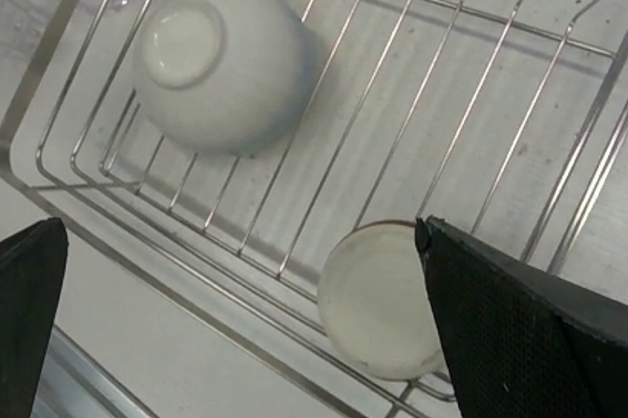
Is the target, the cup seen at x=385, y=300, left or right of where the fingers are?
Answer: Right
Along the direction of approach, how far does the cup seen at x=385, y=300 lie ahead of the tips (inches)?
Answer: 1.1 in
